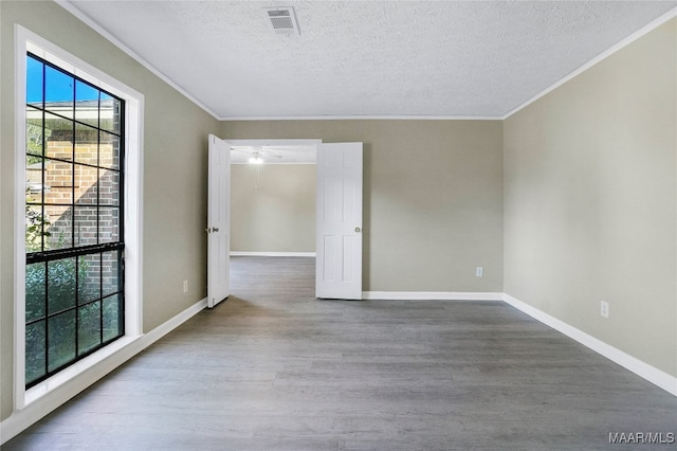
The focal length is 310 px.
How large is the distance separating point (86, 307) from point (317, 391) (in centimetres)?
182

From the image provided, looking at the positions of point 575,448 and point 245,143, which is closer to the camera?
point 575,448

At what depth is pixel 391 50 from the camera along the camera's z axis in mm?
2521

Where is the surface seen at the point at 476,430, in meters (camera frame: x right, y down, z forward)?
(0.75, 1.12, 1.70)

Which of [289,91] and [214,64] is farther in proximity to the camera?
[289,91]

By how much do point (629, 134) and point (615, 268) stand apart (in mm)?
1041

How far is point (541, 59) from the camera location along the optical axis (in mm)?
2680

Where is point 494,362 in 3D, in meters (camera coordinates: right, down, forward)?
(1.23, 1.08, 2.46)

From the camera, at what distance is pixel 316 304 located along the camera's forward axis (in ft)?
13.4

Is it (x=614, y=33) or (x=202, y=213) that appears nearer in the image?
(x=614, y=33)

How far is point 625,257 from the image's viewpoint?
2.40 metres

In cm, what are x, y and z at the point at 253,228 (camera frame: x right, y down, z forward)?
(-237, 7, 866)

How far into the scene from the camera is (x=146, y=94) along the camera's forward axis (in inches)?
109

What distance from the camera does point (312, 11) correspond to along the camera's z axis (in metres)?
2.03

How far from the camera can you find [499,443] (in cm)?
161

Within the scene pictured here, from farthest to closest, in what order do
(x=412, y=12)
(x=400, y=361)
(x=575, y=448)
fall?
(x=400, y=361) → (x=412, y=12) → (x=575, y=448)

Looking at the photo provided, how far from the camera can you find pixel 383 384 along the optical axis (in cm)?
214

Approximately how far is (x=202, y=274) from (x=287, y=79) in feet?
8.18

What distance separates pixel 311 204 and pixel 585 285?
6600 mm

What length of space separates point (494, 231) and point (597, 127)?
72.3 inches

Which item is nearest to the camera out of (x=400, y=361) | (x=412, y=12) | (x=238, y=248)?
(x=412, y=12)

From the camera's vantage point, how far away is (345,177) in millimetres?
4211

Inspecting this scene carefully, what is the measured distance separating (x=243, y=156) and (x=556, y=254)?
6996mm
